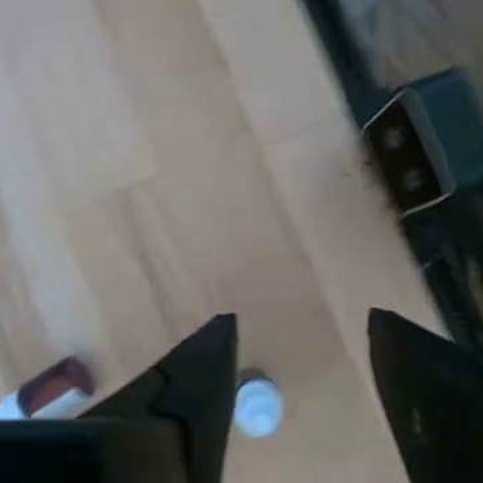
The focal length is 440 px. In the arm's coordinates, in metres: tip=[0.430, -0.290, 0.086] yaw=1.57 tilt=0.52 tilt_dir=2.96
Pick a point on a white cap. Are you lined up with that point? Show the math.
White cap: at (258, 397)
Where the gripper would land: (265, 320)
Offset right in the image ≈ -0.007 m
Offset up in the image ≈ -0.026 m
Image right, in the arm's axes = (cos(yaw), sin(yaw)) = (cos(1.57), sin(1.57)) = (0.001, 1.000)
Image up, in the arm's axes = (-sin(yaw), cos(yaw)) = (-1.000, 0.001)
Move = offset right × image right + offset up × image up = -0.007 × (0.001, 1.000) + (-0.026) × (-1.000, 0.001) = (0.026, -0.007) m
New position = tip + move = (0.430, -0.290) + (0.026, -0.007) = (0.456, -0.297) m
Length of the move = √(0.026² + (-0.007)²) = 0.027 m
Lined up (within 0.02 m)? 0.027 ≥ 0.02, so no
